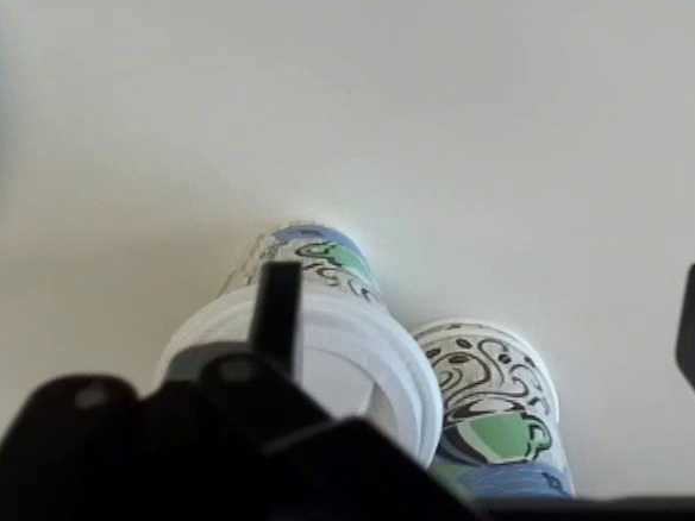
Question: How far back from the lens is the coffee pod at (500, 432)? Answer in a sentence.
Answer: Judging by eye, the coffee pod at (500, 432) is 332mm from the camera.

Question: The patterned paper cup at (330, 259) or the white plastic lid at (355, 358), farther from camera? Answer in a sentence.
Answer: Seen from the camera, of the patterned paper cup at (330, 259) and the white plastic lid at (355, 358) the further one is the patterned paper cup.

